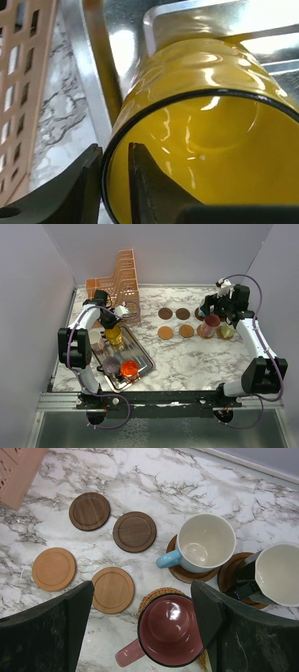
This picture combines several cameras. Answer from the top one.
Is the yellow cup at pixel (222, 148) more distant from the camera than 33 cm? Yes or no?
no
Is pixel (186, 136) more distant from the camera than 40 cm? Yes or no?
no
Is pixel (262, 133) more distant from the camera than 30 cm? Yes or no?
no
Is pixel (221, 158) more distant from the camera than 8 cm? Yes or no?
yes
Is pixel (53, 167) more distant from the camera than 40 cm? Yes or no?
no
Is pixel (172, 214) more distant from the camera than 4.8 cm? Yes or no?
yes
